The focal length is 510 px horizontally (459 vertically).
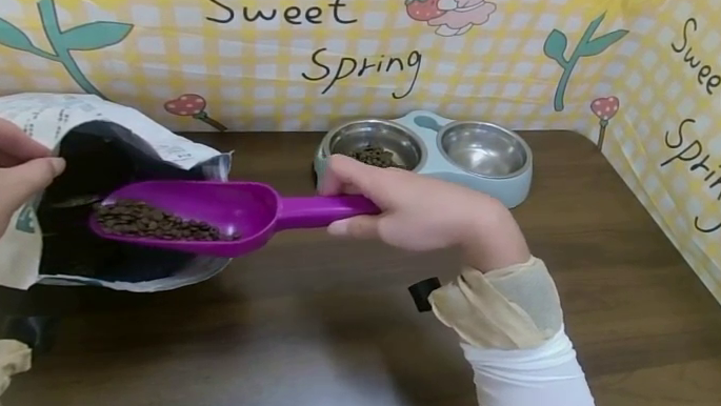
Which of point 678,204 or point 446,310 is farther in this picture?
point 678,204

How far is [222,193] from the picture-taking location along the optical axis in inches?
17.66

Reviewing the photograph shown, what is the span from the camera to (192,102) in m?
0.66

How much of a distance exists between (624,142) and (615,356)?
14.98 inches

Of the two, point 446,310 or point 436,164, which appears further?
point 436,164

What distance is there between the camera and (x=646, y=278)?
2.014 feet

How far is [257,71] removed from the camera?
617mm

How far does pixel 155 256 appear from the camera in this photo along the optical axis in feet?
1.59

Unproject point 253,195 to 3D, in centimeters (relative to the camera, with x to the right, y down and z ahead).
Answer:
(-9.1, -0.8, 45.1)

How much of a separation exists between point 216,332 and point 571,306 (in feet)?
1.26

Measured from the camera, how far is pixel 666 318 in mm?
571

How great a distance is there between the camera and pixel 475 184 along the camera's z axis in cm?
60.7

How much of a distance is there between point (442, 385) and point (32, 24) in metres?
0.56

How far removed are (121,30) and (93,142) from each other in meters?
0.13

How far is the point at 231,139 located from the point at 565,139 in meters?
0.53

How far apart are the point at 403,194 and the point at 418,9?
1.098ft

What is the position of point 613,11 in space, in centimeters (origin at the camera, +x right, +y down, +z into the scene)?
(33.5, -28.1, 65.0)

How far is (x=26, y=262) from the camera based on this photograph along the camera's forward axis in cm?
34.6

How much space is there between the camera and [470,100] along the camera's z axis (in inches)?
29.25

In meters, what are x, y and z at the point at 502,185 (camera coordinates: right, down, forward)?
(0.175, -0.023, 0.619)
